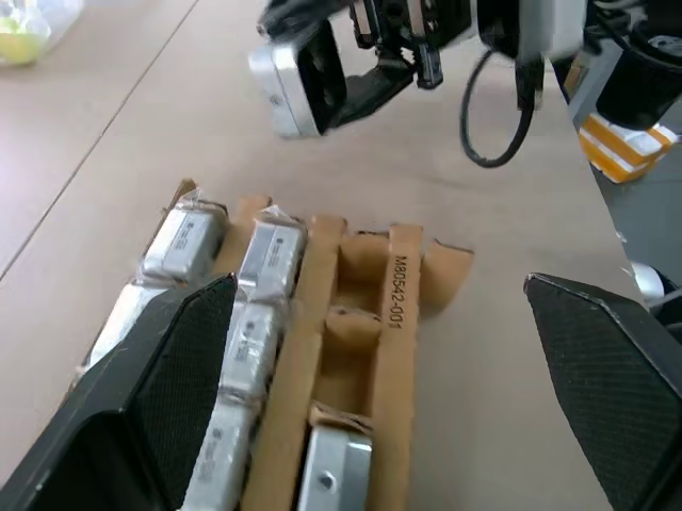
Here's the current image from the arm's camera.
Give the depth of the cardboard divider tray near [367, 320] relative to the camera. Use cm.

It's 19.1 centimeters away.

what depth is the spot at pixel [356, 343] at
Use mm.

It's about 202 millimeters away.

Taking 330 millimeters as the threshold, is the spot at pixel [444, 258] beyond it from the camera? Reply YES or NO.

NO.

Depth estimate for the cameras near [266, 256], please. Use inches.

I'd say 7.9 inches.

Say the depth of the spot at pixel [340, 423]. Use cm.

Estimated at 16.0 centimeters.

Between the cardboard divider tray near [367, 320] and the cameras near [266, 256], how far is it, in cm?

Around 5.7 centimeters.

